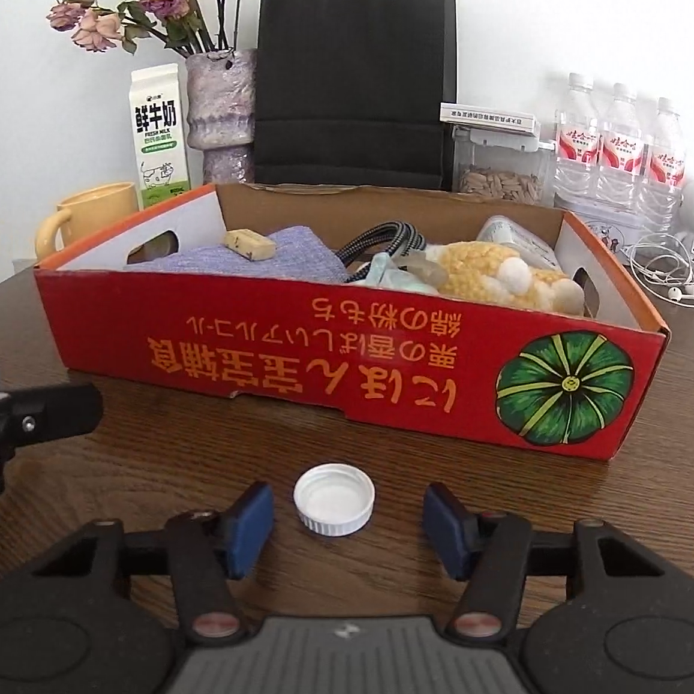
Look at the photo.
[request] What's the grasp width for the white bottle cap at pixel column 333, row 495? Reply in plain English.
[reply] Roughly 3.0 centimetres.
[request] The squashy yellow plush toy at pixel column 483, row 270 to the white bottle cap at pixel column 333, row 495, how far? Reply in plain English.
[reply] About 12.6 centimetres.
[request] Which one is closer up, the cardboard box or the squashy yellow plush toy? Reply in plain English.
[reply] The cardboard box sits closer.
